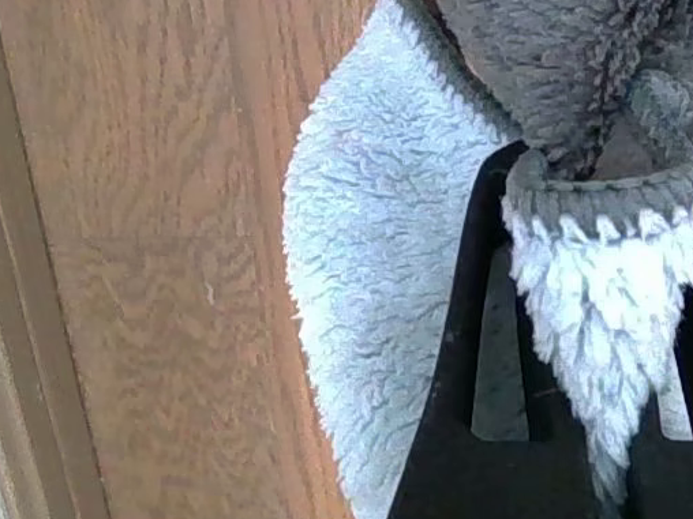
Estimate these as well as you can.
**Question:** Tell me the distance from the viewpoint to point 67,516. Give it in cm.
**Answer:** 57.4 cm.

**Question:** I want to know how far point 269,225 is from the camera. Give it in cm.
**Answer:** 51.0 cm.

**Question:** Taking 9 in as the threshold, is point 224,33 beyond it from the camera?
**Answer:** Yes.

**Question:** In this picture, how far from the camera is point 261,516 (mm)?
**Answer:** 613 mm.

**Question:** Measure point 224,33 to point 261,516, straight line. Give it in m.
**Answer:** 0.322 m.

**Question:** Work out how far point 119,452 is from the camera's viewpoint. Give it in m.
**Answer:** 0.599 m.

